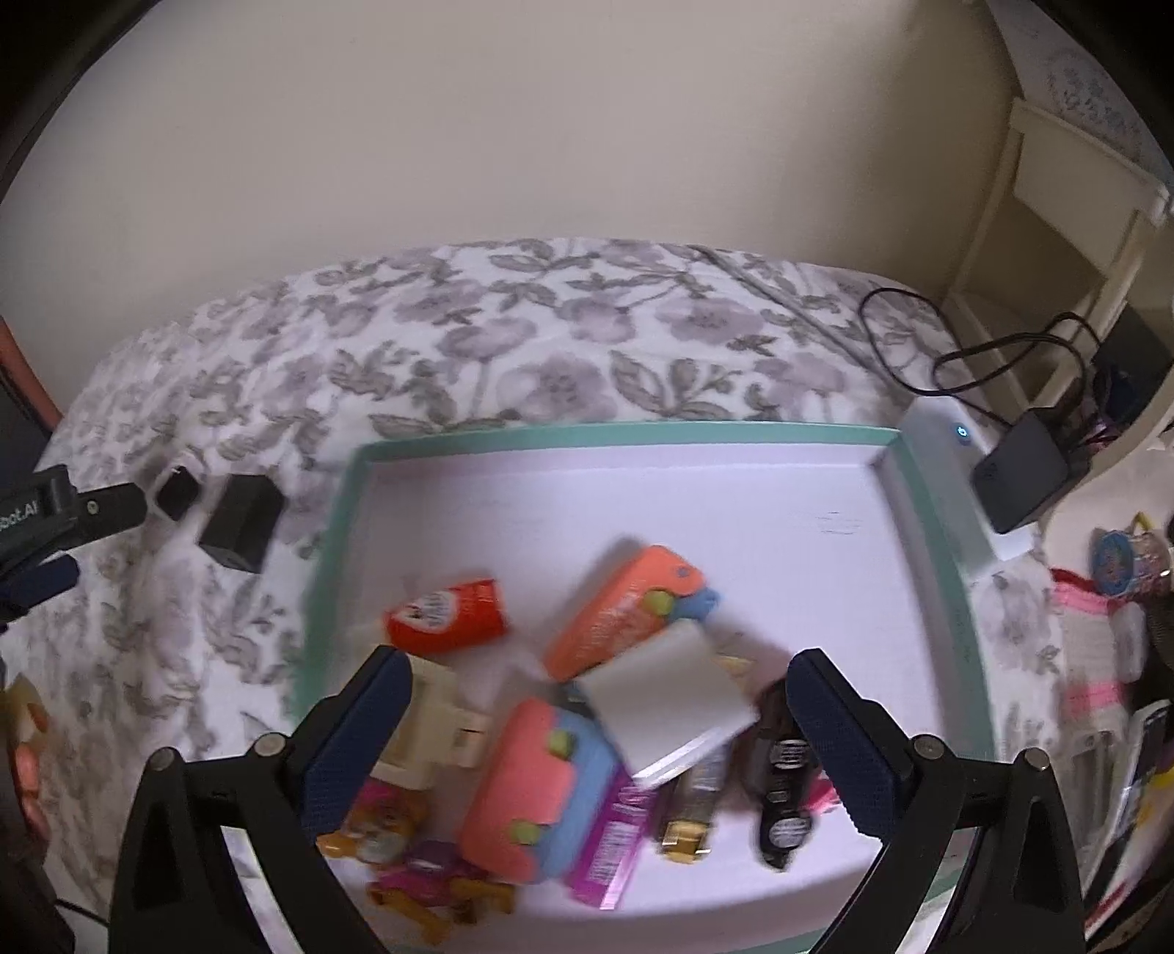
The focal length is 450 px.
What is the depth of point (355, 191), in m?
0.32
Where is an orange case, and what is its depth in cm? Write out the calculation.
Position in the image: (617, 621)
Edges: (558, 681), (681, 558)
Span in the image = sqrt((681 - 558)**2 + (681 - 558)**2) = 174 px
Real span ~ 6.8 cm
Depth = focal length * real span / span in the image = 450 * 6.8 / 174 = 17.6 cm
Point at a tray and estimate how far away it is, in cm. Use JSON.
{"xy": [813, 528], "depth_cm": 20.7}
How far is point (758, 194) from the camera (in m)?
0.33
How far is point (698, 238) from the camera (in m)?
0.37
